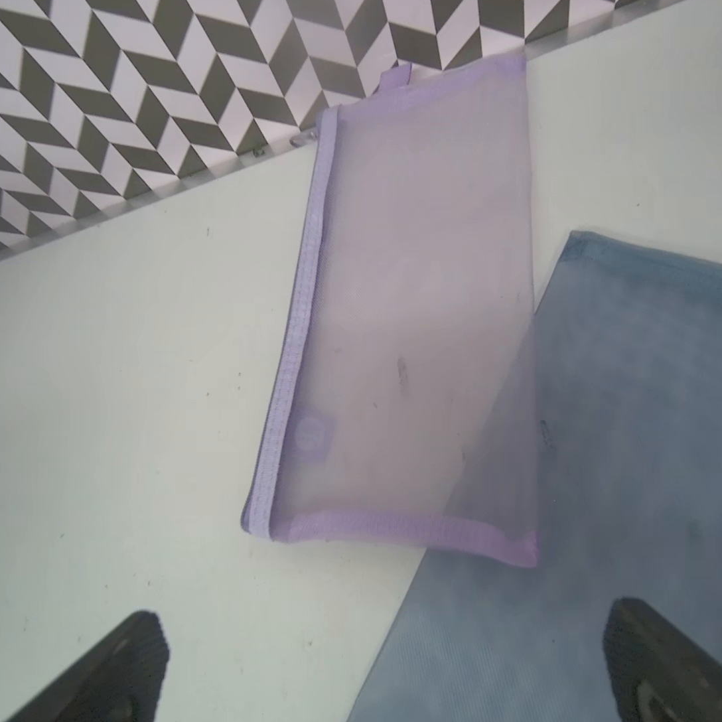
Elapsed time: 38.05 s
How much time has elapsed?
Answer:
38.05 seconds
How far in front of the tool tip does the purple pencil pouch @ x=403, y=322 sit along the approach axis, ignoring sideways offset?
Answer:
Roughly 5 in.
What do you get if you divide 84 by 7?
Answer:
84 divided by 7 is 12.
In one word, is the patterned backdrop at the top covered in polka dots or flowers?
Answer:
Neither
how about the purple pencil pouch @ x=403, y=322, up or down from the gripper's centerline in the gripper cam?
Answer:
Move up in the image.
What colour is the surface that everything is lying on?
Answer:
The surface is off-white.
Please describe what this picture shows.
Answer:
Two mesh pouches or pieces of mesh fabric lie partly overlapping on a pale, speckled surface beside a patterned backdrop, with dark gripper tips at the bottom corners.
